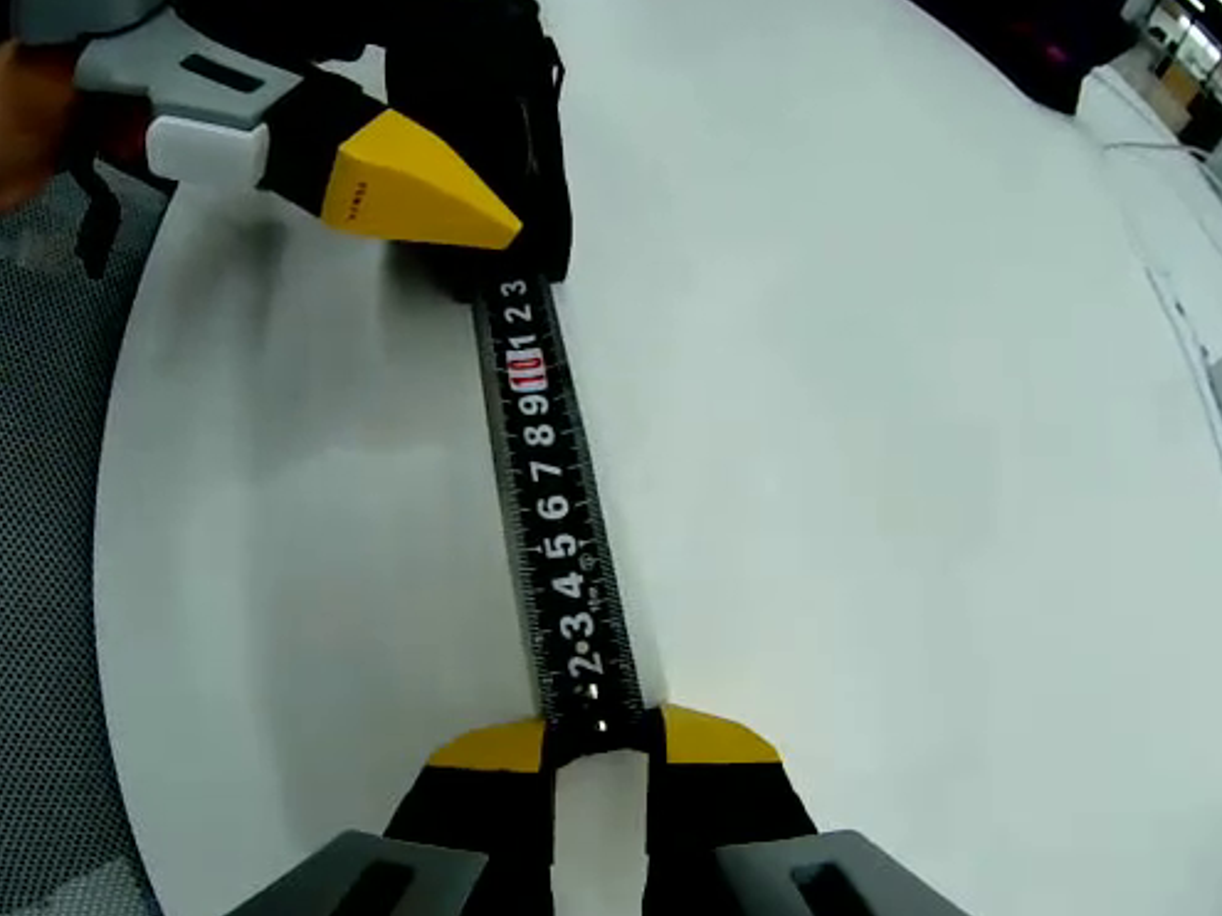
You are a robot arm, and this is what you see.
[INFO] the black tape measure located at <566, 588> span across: 2.3 cm
